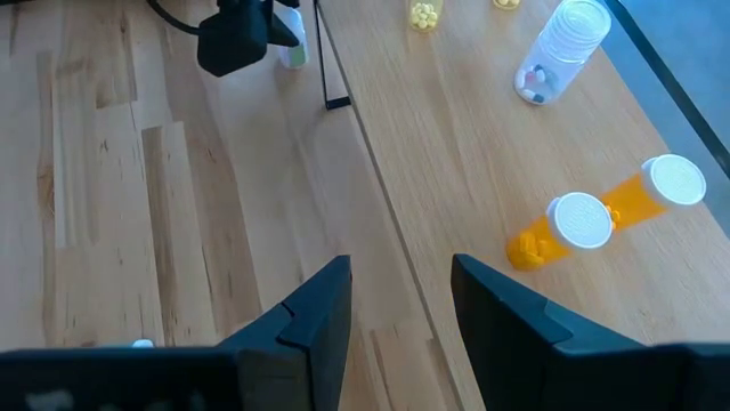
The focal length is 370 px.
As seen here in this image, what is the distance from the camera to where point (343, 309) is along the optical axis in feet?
0.29

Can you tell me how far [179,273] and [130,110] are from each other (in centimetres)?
19.8

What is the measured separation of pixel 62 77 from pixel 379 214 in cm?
39.1

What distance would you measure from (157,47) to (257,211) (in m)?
0.25

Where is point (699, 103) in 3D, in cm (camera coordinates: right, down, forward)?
(136.3, -42.4, 152.3)

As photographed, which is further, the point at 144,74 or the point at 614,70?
the point at 144,74

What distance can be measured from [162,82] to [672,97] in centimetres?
189.0

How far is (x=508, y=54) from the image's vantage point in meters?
0.28

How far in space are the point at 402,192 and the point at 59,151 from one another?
1.246 feet

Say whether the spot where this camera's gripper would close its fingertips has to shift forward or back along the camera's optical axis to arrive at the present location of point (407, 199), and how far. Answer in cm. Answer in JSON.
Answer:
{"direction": "forward", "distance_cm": 11.9}

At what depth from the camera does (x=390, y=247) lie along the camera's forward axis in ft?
1.21

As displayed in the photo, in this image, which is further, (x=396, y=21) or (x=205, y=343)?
(x=205, y=343)

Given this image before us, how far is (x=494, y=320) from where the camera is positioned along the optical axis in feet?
0.25

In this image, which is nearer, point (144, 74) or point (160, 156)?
point (160, 156)

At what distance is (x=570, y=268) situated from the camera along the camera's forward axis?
22.3 centimetres

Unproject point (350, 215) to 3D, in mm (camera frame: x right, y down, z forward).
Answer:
(-22, 10, 378)

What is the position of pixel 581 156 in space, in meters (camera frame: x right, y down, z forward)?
(0.142, -0.033, 0.251)

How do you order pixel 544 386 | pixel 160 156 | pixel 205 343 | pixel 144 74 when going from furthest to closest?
pixel 144 74
pixel 160 156
pixel 205 343
pixel 544 386

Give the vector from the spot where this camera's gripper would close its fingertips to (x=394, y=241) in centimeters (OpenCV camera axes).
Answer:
(1.1, 1.8, 26.2)

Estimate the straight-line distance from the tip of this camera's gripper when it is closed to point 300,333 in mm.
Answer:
53

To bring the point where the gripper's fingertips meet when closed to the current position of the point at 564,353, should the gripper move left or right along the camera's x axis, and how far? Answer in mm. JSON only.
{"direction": "right", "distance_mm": 19}

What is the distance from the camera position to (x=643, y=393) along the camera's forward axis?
0.04 meters

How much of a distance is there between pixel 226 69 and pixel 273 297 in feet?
0.68

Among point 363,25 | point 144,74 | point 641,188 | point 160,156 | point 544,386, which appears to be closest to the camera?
point 544,386

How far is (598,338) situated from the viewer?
0.06 m

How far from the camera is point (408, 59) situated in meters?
0.27

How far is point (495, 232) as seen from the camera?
0.23 m
